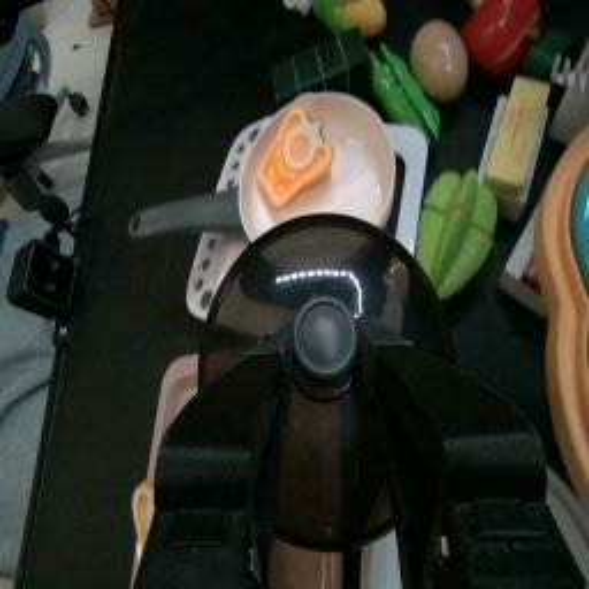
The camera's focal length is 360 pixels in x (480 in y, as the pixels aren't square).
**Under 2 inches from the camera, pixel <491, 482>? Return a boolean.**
false

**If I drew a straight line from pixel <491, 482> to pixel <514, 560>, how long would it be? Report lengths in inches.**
0.4

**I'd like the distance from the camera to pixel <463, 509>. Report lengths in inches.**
2.7

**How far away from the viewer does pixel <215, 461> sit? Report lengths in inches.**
2.9

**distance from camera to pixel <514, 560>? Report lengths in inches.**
2.5

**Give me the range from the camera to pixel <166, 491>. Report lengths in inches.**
2.8

